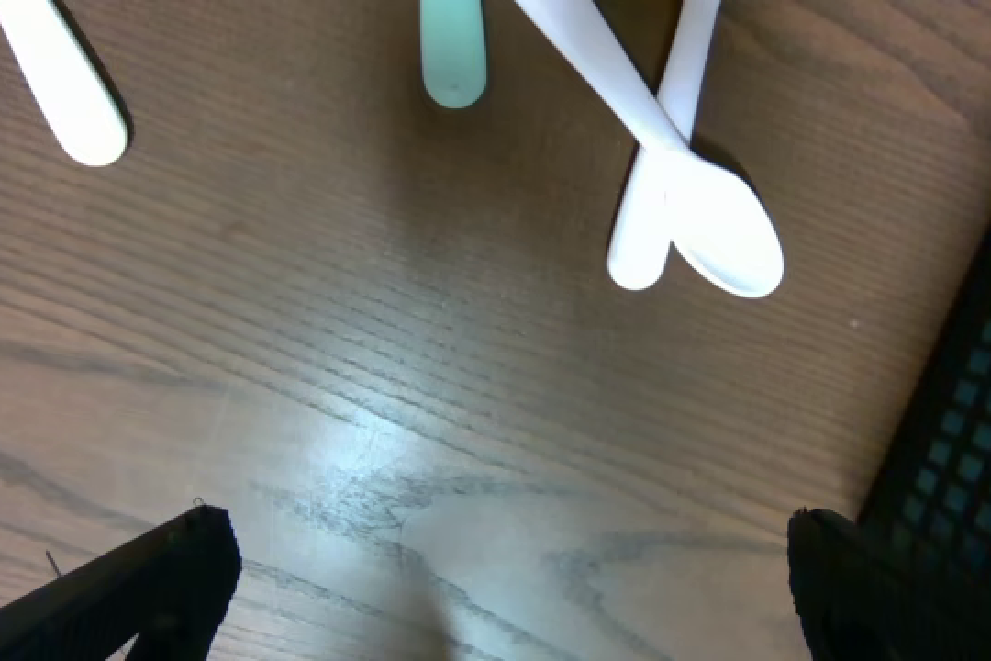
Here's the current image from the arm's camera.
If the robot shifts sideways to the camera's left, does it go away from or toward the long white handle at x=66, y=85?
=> toward
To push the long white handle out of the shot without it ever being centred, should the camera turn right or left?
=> right
